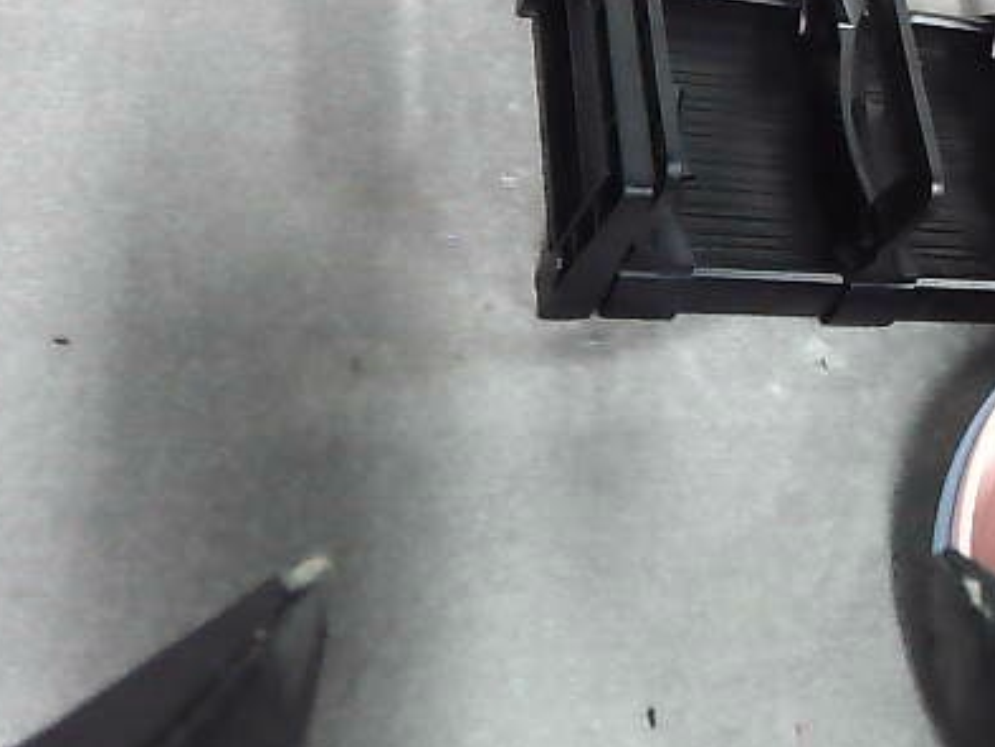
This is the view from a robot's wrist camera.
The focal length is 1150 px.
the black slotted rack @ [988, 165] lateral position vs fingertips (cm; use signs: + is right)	12
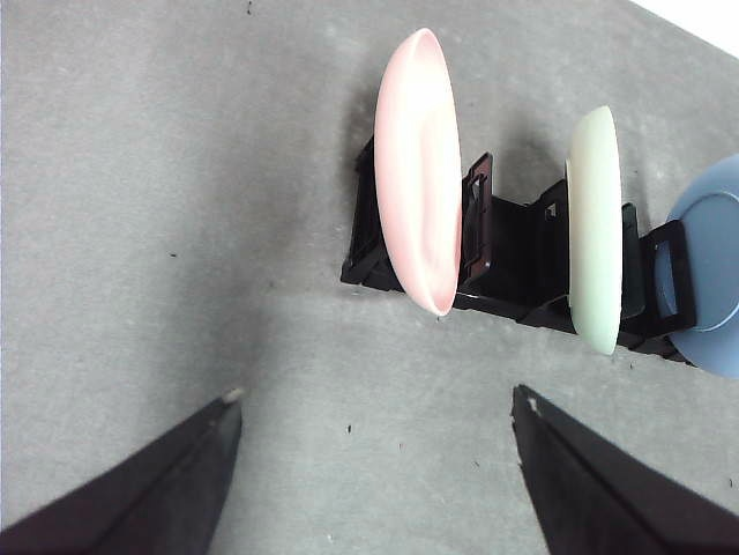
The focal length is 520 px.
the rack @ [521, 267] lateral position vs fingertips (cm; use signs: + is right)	13
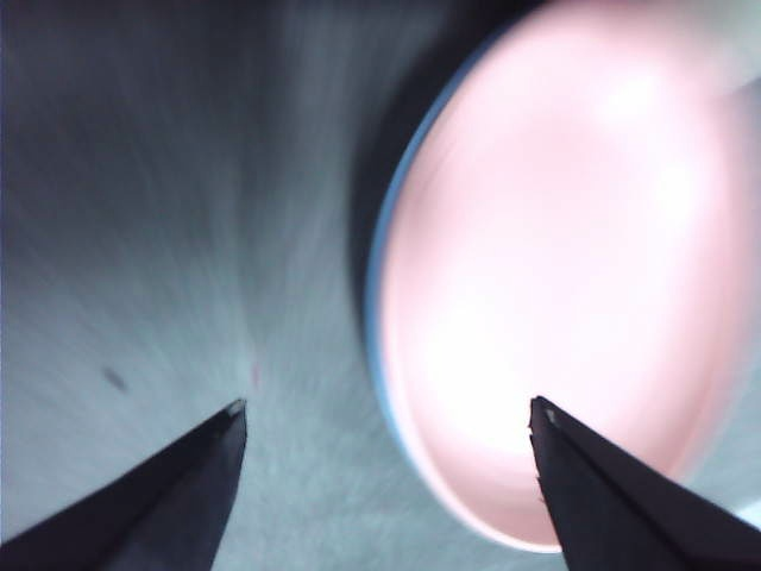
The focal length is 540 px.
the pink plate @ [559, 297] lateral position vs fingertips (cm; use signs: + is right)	7
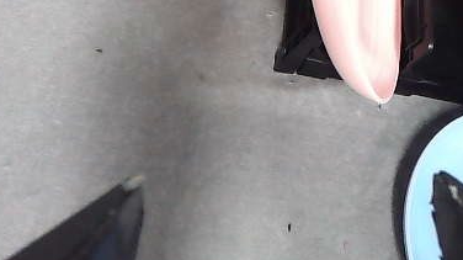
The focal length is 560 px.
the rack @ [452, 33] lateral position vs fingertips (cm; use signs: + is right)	14
